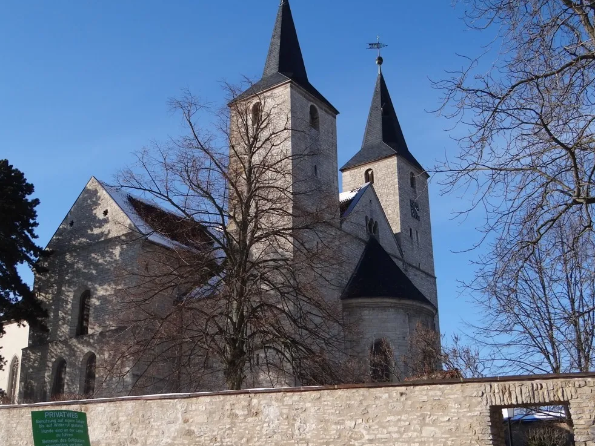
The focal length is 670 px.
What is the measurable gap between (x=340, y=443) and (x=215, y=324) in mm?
7768

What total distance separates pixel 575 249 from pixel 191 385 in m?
12.1

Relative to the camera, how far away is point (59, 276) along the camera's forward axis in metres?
26.7

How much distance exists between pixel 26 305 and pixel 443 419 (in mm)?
19518

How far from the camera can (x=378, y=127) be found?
4006 centimetres

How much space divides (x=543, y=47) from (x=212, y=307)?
39.1 feet

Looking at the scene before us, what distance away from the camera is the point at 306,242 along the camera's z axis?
23193 mm

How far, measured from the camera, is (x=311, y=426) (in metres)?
10.4

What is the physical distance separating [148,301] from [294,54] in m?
16.1

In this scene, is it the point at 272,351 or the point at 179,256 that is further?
the point at 272,351

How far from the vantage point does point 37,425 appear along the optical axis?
932 cm

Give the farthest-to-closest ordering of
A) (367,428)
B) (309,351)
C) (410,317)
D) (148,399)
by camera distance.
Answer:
(410,317)
(309,351)
(148,399)
(367,428)

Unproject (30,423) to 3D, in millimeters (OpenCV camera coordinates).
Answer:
(-5505, 4148, 13711)

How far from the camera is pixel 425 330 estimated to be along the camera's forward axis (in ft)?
83.5

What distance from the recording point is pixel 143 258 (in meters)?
23.4

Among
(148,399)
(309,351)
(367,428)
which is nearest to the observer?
(367,428)

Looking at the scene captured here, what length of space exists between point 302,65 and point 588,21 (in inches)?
927

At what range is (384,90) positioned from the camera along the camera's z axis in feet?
139

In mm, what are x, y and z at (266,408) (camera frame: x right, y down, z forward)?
(-499, 3020, 10897)

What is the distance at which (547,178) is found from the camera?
8237 millimetres

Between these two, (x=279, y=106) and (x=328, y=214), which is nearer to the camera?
(x=328, y=214)

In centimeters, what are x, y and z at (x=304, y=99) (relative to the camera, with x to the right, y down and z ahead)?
(30, -544, 2953)

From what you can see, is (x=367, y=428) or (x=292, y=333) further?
(x=292, y=333)
